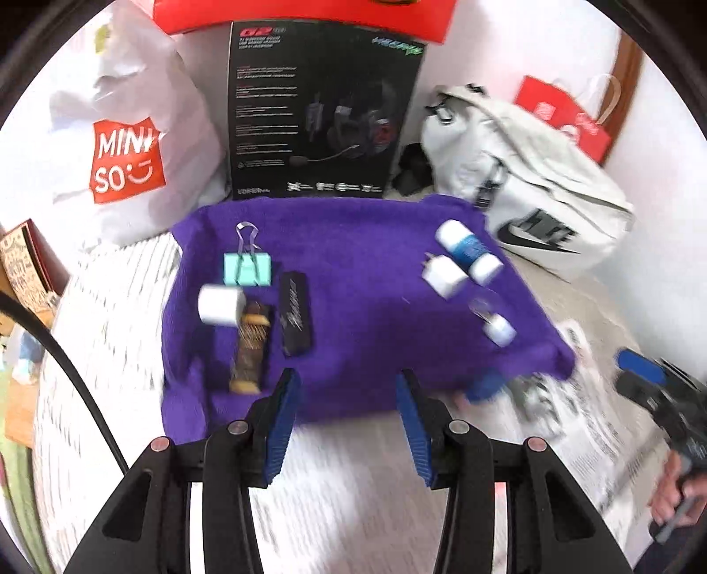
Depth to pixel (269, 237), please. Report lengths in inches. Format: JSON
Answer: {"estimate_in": 10.5}
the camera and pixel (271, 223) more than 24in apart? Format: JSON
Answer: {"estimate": false}
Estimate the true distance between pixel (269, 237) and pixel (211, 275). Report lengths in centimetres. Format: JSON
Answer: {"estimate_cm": 7.5}
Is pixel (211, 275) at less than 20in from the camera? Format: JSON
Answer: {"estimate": true}
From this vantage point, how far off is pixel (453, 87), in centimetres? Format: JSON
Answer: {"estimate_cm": 25.2}
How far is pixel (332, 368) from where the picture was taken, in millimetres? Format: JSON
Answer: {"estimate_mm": 199}
